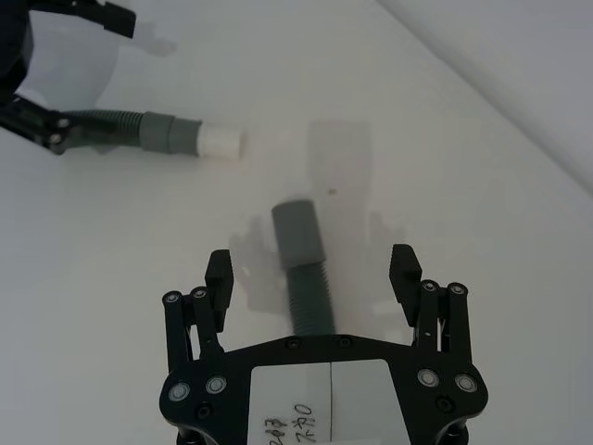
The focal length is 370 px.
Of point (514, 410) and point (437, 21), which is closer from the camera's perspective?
point (514, 410)

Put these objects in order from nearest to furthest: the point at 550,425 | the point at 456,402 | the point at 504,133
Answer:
the point at 456,402 < the point at 550,425 < the point at 504,133

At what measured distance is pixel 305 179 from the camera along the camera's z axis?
0.288m

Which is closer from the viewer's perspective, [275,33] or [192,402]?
[192,402]

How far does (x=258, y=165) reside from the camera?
0.291 metres

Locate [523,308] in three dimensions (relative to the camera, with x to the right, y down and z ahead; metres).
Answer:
(0.157, 0.060, 0.252)

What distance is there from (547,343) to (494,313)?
40mm

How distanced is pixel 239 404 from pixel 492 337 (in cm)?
20.9

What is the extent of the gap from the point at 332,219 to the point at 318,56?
0.169m

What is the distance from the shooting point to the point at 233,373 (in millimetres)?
110

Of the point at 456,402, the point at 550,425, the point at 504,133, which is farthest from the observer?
the point at 504,133

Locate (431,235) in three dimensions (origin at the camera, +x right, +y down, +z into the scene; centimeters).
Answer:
(9.9, 0.9, 27.1)

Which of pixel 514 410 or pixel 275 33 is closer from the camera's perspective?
pixel 514 410

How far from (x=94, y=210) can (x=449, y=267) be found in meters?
0.260

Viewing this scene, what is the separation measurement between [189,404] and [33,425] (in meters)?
0.177

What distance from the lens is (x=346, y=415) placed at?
3.77 inches

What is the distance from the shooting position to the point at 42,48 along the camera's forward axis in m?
0.323

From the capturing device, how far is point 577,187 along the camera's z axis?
0.293 metres

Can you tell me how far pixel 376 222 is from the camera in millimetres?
274

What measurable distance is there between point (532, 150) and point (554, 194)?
43mm

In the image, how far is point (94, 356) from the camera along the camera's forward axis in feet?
0.732

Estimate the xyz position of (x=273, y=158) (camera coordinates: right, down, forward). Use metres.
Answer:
(-0.020, -0.052, 0.296)

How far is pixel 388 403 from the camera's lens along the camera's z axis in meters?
0.099
